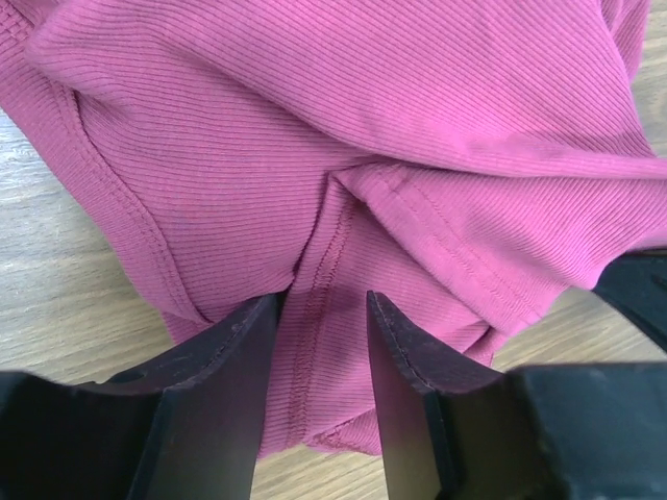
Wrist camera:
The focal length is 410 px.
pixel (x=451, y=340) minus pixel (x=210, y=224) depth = 5 cm
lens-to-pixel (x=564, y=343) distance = 27 cm
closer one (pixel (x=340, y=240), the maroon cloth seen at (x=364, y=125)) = the maroon cloth seen at (x=364, y=125)
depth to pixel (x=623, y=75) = 14 cm
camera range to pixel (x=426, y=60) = 12 cm
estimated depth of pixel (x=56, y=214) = 12 cm
